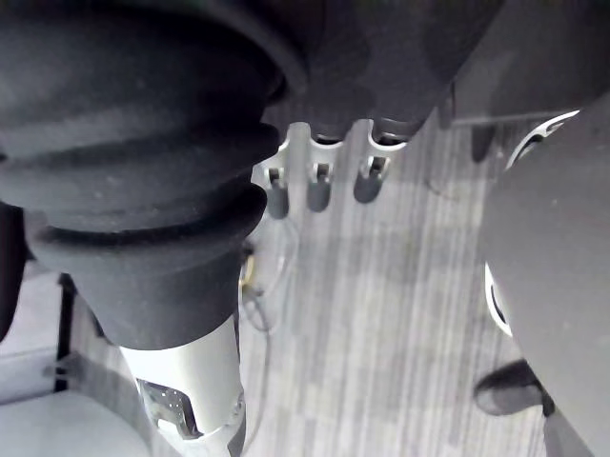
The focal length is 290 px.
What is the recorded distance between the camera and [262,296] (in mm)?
797

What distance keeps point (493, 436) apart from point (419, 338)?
0.657 feet

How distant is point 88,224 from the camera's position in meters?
0.053

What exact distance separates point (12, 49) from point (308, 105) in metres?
0.069

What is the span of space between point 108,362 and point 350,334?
1000mm

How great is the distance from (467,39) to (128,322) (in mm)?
108

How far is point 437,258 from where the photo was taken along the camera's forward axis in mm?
589

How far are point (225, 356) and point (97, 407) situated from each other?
1271 mm

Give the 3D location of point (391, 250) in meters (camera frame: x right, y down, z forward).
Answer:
(0.203, 0.025, 0.635)

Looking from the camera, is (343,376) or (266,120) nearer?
(266,120)

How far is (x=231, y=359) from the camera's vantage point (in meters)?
0.083

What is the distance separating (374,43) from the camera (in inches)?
2.88

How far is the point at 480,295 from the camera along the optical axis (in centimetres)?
54.8

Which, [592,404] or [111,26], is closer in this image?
[111,26]

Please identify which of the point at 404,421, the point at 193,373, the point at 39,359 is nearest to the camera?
the point at 193,373

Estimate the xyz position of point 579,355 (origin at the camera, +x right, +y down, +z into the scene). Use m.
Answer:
(0.088, 0.036, 0.089)

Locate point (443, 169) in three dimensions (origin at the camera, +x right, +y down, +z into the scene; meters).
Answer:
(0.296, -0.143, 0.591)

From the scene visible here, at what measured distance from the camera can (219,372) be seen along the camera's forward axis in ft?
0.261

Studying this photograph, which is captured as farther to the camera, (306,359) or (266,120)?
(306,359)

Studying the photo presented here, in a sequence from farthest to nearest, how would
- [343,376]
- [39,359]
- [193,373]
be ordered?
[39,359] > [343,376] > [193,373]

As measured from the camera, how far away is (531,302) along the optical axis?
108 mm

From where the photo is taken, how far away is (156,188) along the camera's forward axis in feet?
0.165

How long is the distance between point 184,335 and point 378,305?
0.619 metres
